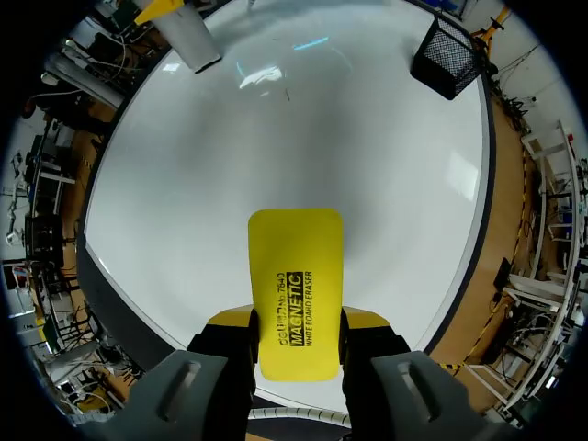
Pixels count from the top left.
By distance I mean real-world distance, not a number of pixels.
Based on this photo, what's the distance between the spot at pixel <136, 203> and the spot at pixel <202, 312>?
Just about 16.8 cm.
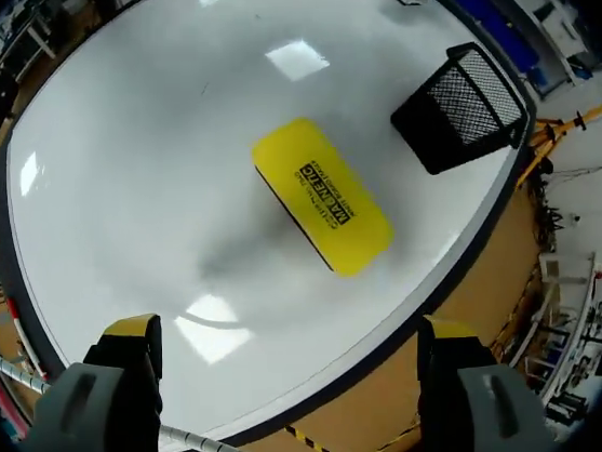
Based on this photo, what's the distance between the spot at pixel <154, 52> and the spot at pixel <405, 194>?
Just about 30.9 cm.
